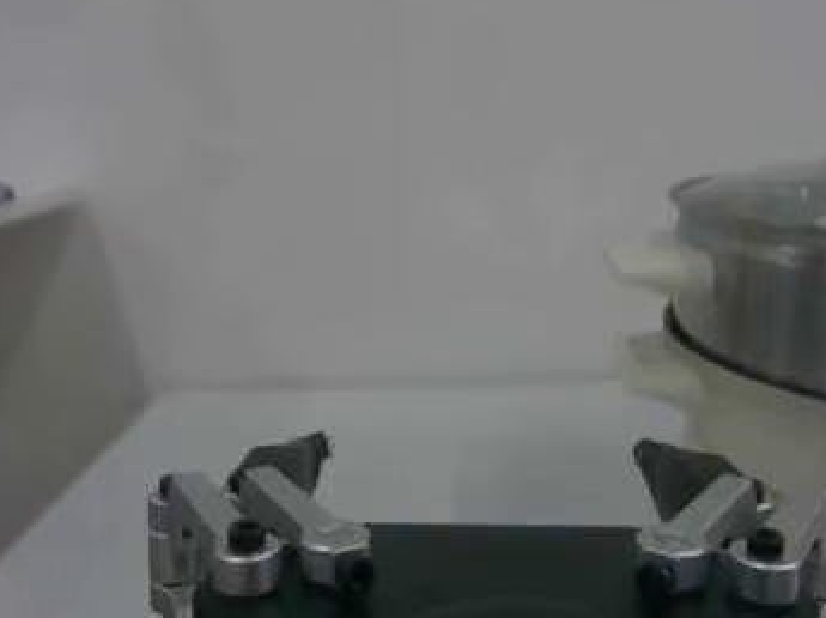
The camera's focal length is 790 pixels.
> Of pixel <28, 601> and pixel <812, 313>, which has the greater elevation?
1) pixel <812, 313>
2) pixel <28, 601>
1)
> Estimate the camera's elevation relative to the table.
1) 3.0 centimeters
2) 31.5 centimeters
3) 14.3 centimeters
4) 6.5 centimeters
2)
